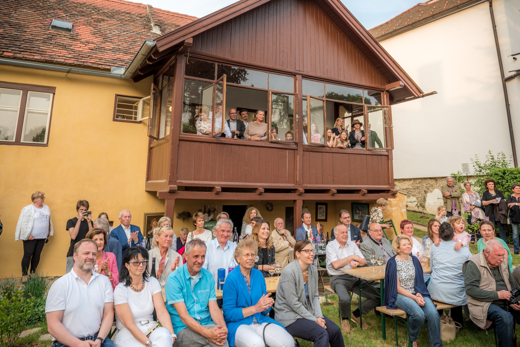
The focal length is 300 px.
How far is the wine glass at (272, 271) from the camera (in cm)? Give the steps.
Edges: (272, 263), (271, 277)
Real span ≈ 20.5 cm
Span in the image = √((272 - 271)² + (277 - 263)²) = 14 px
Distance from the camera = focal length × real span / span in the image = 300 × 20.5 / 14 = 439.3 cm
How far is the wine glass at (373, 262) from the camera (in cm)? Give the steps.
Edges: (374, 254), (374, 268)
Real span ≈ 24.5 cm
Span in the image = 268 - 254 = 14 px
Distance from the camera = focal length × real span / span in the image = 300 × 24.5 / 14 = 525.0 cm
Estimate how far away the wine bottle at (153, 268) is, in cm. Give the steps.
Edges: (153, 257), (154, 277)
Real span ≈ 28.2 cm
Span in the image = √((154 - 153)² + (277 - 257)²) = 20 px
Distance from the camera = focal length × real span / span in the image = 300 × 28.2 / 20 = 423.0 cm
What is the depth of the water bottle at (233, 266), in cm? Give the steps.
Edges: (238, 263), (228, 273)
Real span ≈ 20.3 cm
Span in the image = √((238 - 228)² + (273 - 263)²) = 14 px
Distance from the camera = focal length × real span / span in the image = 300 × 20.3 / 14 = 435.0 cm
